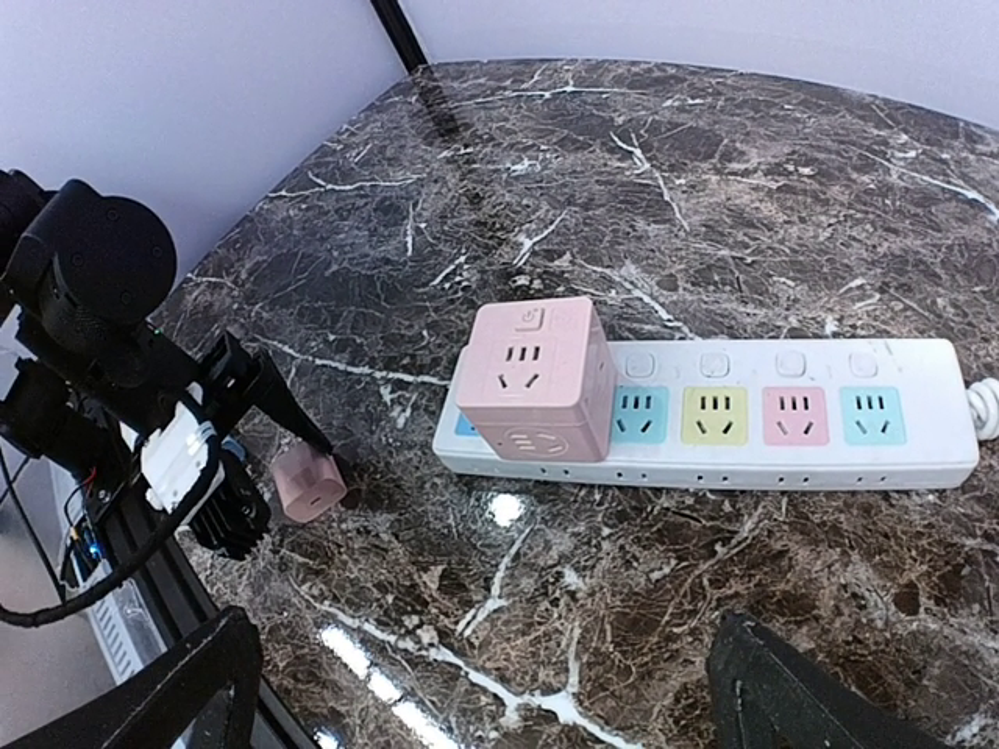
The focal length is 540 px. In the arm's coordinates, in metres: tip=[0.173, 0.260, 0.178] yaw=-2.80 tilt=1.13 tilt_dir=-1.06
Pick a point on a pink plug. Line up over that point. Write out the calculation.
Pink plug: pixel (539, 375)
Where the gripper would land: (607, 688)
Gap right in the image ≈ -0.005 m
Gap up in the image ≈ 0.125 m
Image right, in the arm's axes = (cos(yaw), sin(yaw)) = (cos(-2.80), sin(-2.80)) = (-0.942, -0.335)
Image up, in the arm's axes = (-sin(yaw), cos(yaw)) = (0.335, -0.942)
Move = gap right · image right + gap up · image up = -0.005 · (-0.942, -0.335) + 0.125 · (0.335, -0.942) = (0.047, -0.116) m
New position = tip + move = (0.173, 0.260) + (0.047, -0.116) = (0.220, 0.144) m
Length of the move = √(0.047² + (-0.116)²) = 0.125 m
Lined up before moving (within 0.02 m)? 0.125 ≥ 0.02, so no
